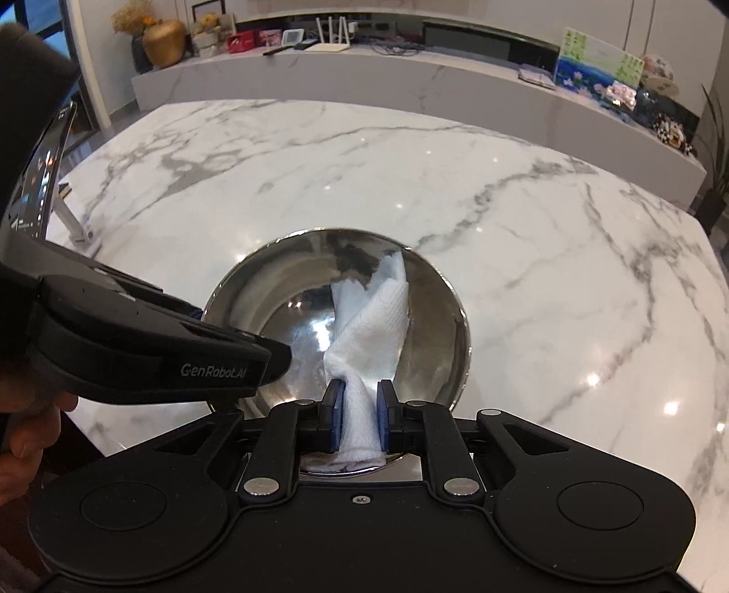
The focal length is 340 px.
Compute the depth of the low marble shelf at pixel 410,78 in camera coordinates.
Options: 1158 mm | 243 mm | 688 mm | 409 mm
1158 mm
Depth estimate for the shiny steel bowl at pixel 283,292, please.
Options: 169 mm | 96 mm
169 mm
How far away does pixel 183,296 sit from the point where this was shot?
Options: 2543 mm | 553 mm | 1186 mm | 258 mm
258 mm
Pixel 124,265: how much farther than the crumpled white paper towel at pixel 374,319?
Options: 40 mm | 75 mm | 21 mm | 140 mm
140 mm
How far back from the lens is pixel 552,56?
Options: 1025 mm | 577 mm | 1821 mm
1025 mm
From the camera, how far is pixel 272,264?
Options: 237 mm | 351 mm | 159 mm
159 mm
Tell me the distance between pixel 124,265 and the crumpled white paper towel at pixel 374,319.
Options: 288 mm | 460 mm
288 mm
